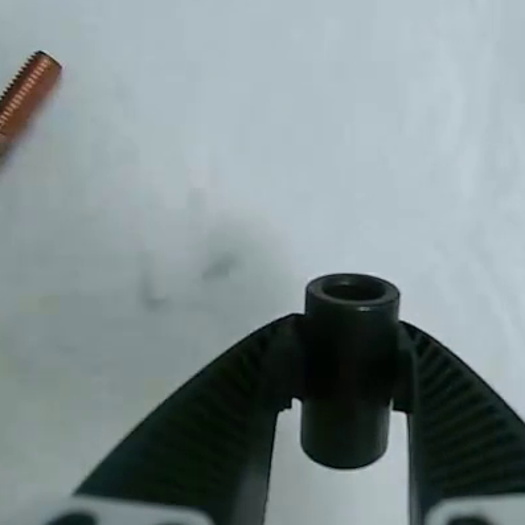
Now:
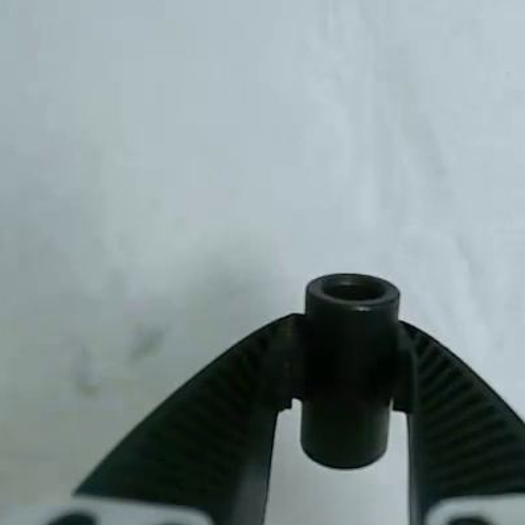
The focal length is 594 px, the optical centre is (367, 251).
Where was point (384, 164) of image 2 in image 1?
[495, 122]
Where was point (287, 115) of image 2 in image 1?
[400, 53]
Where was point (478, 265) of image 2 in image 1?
out of view
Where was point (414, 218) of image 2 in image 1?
[517, 184]
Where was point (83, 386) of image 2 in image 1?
[154, 298]
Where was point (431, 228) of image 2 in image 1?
out of view
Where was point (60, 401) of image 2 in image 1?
[128, 308]
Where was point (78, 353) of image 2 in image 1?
[153, 264]
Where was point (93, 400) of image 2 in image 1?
[162, 313]
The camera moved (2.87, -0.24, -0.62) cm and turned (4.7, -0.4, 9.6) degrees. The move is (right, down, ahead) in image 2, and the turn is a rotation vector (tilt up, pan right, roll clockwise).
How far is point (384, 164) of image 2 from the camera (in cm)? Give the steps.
Same point in image 1: (495, 122)
Lens distortion: small
Corrected for the turn = (495, 122) rotated by (-4.7, 0.4, -9.6) degrees = (478, 152)
Shift in x = 478 − 384 = 94 px
Pixels from centre = 478 − 367 = 111 px
Depth = (focal length × move right − pixels from centre × move ahead) / shift = (594 × 2.87 − 111 × (-0.62)) / 94 = (1704.78 − (-68.82)) / 94 = 1773.6 / 94 = 18.9 cm
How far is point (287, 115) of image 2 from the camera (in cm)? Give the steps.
Same point in image 1: (400, 53)
Lens distortion: small
Corrected for the turn = (400, 53) rotated by (-4.7, 0.4, -9.6) degrees = (375, 103)
Shift in x = 375 − 287 = 88 px
Pixels from centre = 375 − 367 = 8 px
Depth = (focal length × move right − pixels from centre × move ahead) / shift = (594 × 2.87 − 8 × (-0.62)) / 88 = (1704.78 − (-4.96)) / 88 = 1709.74 / 88 = 19.4 cm
